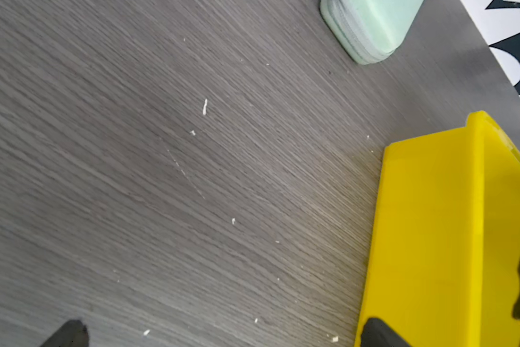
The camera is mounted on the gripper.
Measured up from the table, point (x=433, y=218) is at 5.0 centimetres.
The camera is 16.1 centimetres above the table.
